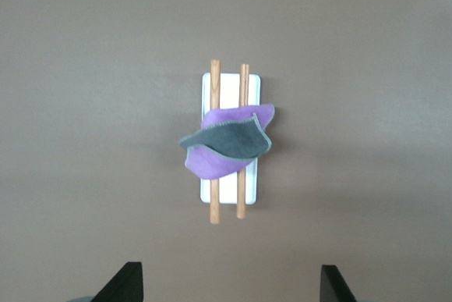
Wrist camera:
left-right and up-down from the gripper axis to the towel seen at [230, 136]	Left by 2.1 cm, then up by 8.1 cm
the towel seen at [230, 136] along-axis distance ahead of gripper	27.6 cm
